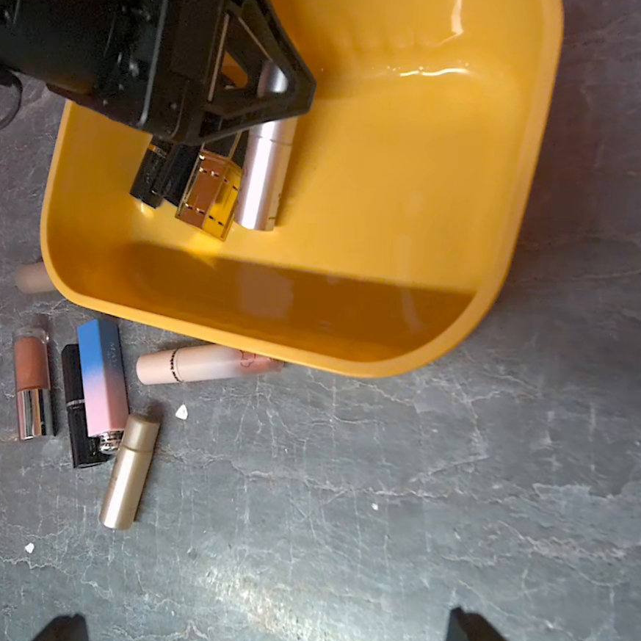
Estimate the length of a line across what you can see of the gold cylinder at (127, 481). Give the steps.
Real size ≈ 6.6 cm
Edges: (115, 528), (145, 415)
Apparent size = √((145 - 115)² + (528 - 415)²) = 117 px
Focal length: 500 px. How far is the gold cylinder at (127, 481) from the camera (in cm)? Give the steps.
Depth = focal length × real size / apparent size = 500 × 6.6 / 117 = 28.2 cm
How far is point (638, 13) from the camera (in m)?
0.21
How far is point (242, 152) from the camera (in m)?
0.28
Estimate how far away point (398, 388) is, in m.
0.24
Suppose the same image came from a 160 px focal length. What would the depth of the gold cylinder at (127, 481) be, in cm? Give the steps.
Depth = focal length × real size / apparent size = 160 × 6.6 / 117 = 9.0 cm
